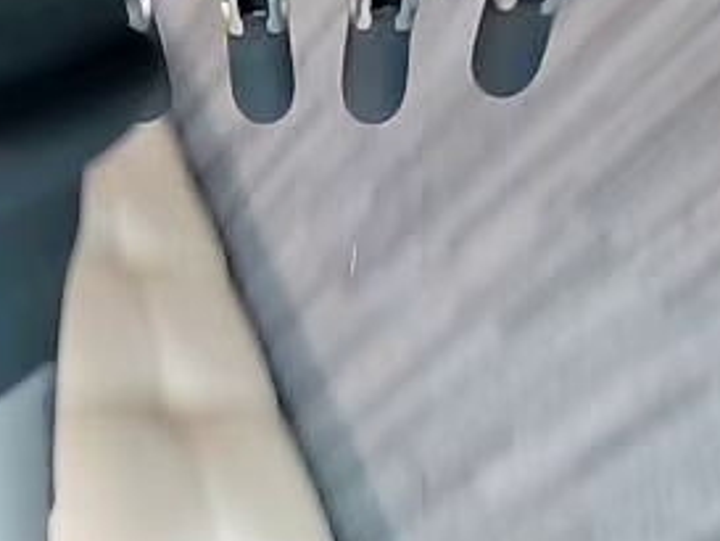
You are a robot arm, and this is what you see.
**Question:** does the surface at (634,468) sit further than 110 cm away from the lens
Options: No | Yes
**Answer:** No

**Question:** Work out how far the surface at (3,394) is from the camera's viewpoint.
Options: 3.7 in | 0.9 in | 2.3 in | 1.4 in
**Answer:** 2.3 in

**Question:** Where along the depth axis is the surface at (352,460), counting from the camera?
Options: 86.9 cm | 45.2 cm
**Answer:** 86.9 cm

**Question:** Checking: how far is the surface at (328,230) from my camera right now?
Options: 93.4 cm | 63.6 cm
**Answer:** 93.4 cm

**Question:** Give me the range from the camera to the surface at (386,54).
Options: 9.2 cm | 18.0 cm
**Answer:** 18.0 cm

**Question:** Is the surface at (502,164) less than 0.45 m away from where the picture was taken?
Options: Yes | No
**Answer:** No

